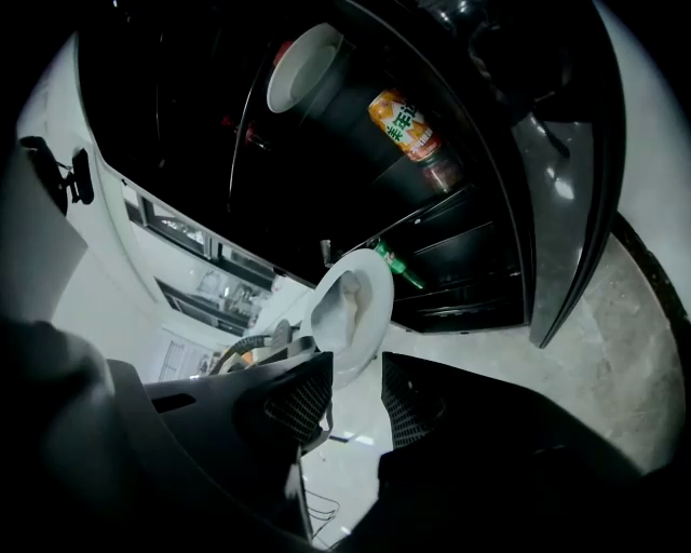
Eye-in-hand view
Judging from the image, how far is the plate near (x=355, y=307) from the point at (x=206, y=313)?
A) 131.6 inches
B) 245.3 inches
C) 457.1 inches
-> A
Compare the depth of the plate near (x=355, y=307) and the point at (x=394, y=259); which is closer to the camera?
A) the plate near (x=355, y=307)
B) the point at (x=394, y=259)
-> A
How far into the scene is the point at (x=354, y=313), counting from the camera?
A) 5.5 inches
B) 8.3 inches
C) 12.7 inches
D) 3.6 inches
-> A
